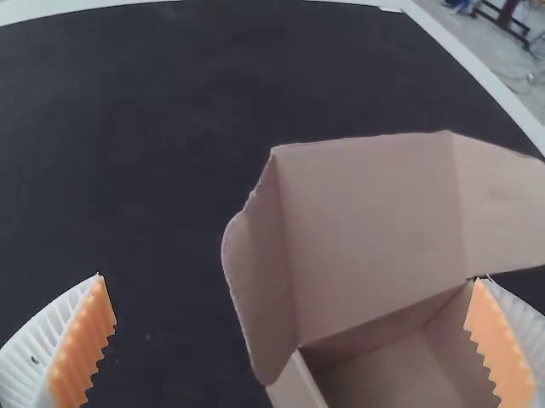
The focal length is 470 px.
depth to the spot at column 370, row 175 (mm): 319
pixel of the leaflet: not in the image
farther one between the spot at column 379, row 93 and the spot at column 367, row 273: spot at column 379, row 93
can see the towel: no
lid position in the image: column 384, row 222
